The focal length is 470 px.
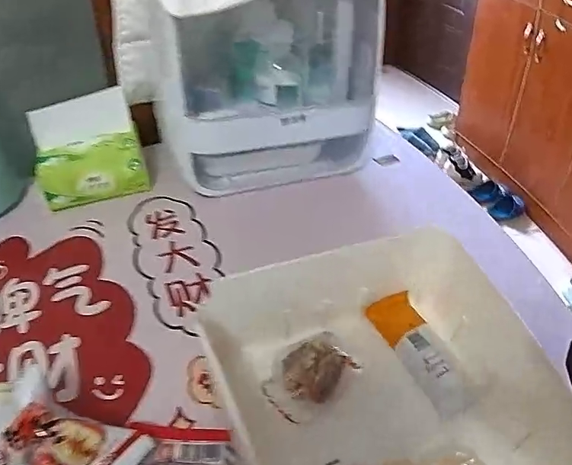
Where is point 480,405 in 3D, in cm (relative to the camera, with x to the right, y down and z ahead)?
(18.1, 14.0, 37.5)

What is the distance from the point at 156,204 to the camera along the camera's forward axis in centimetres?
55.9

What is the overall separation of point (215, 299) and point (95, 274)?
0.606 ft

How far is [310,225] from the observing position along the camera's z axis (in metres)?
0.544

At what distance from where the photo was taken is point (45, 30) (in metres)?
0.538

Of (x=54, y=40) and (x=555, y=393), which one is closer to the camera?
(x=555, y=393)

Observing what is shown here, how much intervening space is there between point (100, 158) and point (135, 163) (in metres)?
0.042

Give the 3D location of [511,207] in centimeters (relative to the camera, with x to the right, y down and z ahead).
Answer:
(99.4, -16.1, 190.2)

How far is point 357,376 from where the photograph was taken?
388 mm

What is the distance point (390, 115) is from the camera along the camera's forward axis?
2.520m

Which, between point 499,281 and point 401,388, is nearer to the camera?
point 401,388

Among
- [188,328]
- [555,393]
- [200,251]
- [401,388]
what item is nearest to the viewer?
[555,393]

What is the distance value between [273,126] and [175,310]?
230 mm

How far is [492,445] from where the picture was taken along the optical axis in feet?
1.138

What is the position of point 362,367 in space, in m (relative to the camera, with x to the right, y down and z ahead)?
(0.069, 0.114, 0.395)

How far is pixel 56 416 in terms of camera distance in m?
0.272

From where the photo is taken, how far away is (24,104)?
583mm

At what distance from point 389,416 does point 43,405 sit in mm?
273

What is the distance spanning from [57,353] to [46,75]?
1.344ft

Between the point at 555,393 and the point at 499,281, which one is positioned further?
the point at 499,281

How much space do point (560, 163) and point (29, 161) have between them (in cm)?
187.5

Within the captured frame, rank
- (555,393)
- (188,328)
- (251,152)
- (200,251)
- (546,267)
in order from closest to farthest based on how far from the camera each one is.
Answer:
(555,393) → (188,328) → (200,251) → (251,152) → (546,267)

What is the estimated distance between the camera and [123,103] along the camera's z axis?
55.8cm
